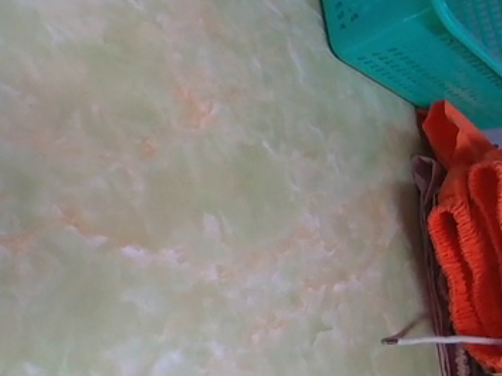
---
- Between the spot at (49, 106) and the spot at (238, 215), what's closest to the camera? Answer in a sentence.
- It's the spot at (49, 106).
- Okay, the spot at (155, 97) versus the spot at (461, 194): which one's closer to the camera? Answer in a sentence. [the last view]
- The closer one is the spot at (155, 97).
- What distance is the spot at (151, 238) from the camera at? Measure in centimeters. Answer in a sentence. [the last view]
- I'd say 27.4cm.
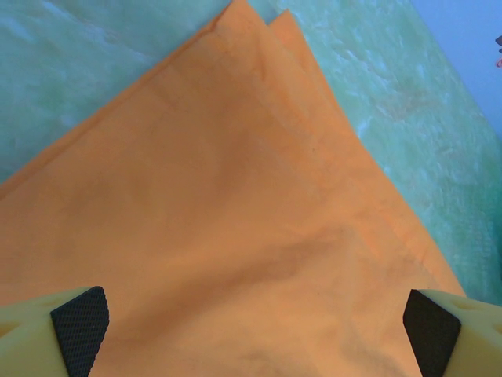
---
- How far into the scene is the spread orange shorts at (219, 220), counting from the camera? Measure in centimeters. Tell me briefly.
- About 21.0cm from the camera.
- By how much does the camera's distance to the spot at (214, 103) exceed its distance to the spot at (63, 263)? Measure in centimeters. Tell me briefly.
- Around 6.5cm deeper.
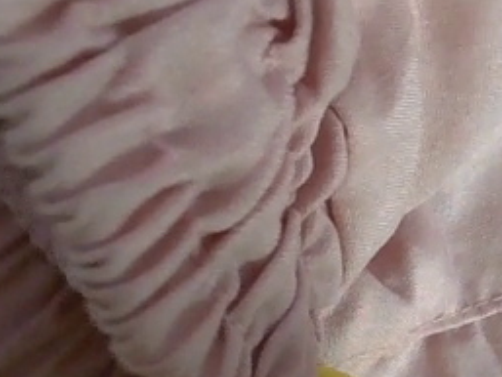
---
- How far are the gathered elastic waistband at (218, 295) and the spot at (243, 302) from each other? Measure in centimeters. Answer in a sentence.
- The distance is about 0.3cm.
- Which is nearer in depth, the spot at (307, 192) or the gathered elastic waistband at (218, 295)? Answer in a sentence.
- That would be the gathered elastic waistband at (218, 295).
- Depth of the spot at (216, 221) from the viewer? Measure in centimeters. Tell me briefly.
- 7.1cm, roughly.
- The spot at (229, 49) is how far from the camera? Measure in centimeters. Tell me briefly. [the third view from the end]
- Somewhere near 37.7cm.
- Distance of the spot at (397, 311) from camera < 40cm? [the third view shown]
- yes
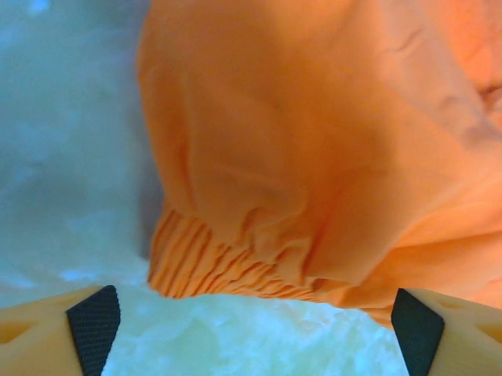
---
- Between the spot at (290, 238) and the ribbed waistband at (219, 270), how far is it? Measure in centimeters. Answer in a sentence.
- I'd say 3.4cm.
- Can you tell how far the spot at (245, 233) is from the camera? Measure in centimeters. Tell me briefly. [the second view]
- Close to 22.1cm.
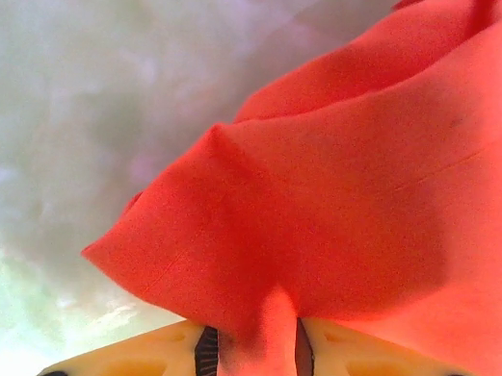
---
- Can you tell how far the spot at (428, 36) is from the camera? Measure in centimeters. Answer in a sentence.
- I'd say 11.1cm.
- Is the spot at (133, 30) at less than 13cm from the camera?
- yes
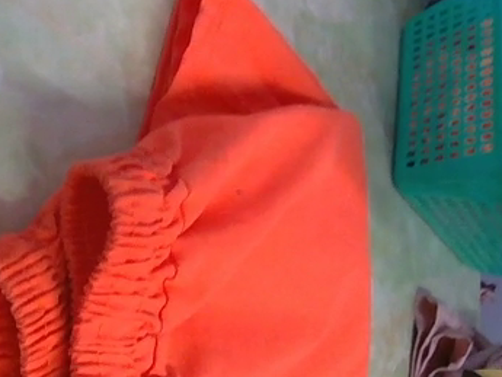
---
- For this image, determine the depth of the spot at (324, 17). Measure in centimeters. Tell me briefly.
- 46.9cm from the camera.
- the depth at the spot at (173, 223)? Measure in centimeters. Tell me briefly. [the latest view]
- Close to 21.3cm.
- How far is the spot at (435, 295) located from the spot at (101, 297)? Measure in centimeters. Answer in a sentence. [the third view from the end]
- It's about 9.1cm.
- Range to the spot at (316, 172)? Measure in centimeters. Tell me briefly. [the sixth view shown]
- Close to 31.7cm.
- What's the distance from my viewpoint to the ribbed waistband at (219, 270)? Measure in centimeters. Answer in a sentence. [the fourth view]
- Its depth is about 13.1cm.
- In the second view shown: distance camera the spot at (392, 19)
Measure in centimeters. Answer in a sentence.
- The camera is 39.7cm from the spot at (392, 19).
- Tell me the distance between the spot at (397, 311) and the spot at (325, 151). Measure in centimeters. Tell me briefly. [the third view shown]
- 4.0cm
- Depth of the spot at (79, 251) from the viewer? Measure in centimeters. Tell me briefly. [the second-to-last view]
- About 10.3cm.
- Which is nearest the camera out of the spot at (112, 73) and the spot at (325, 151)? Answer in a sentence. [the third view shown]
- That's the spot at (112, 73).
